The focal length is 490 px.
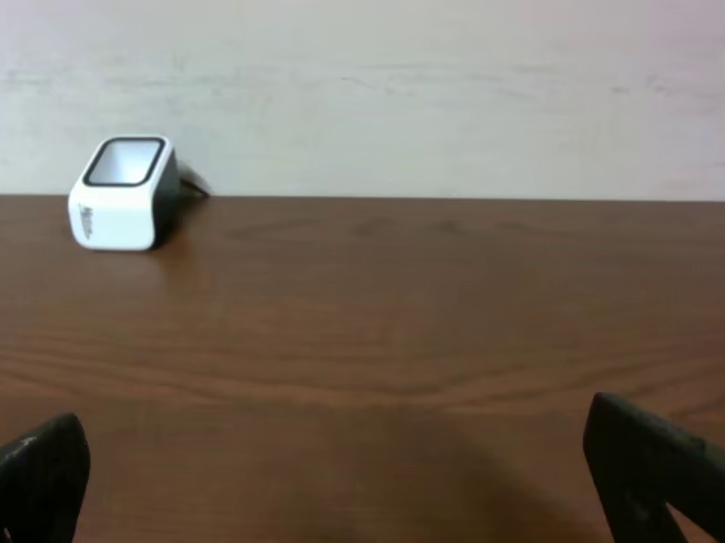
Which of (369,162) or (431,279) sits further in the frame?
(369,162)

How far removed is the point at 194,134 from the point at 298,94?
0.13 metres

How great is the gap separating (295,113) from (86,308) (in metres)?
0.30

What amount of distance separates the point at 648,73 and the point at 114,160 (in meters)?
0.56

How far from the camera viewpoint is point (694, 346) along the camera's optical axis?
1.206 ft

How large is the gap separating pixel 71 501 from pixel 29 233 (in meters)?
0.53

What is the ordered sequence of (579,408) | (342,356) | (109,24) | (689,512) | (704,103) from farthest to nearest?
(704,103) > (109,24) > (342,356) > (579,408) > (689,512)

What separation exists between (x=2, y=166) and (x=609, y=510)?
713 millimetres

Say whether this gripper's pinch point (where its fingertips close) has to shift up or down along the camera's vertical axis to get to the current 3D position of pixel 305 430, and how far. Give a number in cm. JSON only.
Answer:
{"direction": "down", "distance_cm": 6.1}

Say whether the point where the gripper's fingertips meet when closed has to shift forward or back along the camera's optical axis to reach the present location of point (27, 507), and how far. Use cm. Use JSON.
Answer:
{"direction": "back", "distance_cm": 2.1}

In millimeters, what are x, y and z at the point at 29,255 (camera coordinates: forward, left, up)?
(464, 334, 16)

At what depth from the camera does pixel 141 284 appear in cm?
42.4

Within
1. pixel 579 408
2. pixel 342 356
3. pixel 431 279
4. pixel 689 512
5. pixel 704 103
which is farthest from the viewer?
pixel 704 103

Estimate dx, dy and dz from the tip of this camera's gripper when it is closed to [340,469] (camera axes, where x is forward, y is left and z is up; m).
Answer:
(0.174, 0.005, -0.075)

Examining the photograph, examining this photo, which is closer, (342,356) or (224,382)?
(224,382)

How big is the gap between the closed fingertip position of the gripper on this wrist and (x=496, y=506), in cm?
19.5

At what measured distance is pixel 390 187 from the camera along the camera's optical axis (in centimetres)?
58.9

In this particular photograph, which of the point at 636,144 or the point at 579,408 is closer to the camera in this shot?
the point at 579,408

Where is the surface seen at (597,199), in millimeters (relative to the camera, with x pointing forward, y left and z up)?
(597, -275, 85)

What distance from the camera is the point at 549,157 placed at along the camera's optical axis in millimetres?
571

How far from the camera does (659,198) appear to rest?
595 millimetres

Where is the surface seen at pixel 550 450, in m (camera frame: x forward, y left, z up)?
(0.285, -0.106, -0.101)

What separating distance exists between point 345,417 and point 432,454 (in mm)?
56

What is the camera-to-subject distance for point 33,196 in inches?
23.33

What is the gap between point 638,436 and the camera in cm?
8.4

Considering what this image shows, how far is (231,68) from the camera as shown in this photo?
0.52 meters

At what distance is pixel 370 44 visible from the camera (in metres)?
0.51
